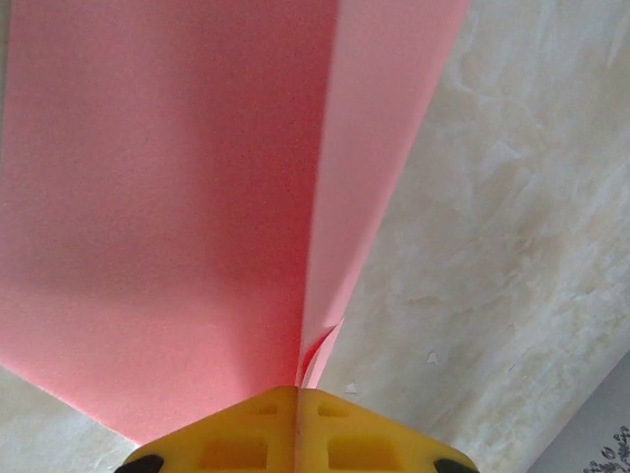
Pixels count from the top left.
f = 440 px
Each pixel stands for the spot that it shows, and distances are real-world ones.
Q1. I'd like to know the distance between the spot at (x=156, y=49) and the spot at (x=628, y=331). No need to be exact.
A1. 21 inches.

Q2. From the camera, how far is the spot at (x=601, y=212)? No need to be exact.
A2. 10 inches.

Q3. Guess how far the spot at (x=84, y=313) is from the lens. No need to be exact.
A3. 4 inches.

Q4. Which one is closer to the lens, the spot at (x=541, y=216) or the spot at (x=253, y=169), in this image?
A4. The spot at (x=253, y=169).

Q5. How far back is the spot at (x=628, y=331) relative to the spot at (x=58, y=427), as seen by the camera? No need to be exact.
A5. 14 inches.

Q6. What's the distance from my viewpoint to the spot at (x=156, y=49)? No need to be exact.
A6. 3 inches.

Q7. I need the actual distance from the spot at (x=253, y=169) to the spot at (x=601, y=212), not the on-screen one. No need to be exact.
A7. 9 inches.

